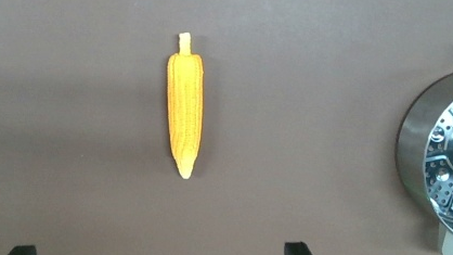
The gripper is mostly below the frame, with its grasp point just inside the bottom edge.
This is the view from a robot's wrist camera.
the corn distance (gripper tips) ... 42.3cm.
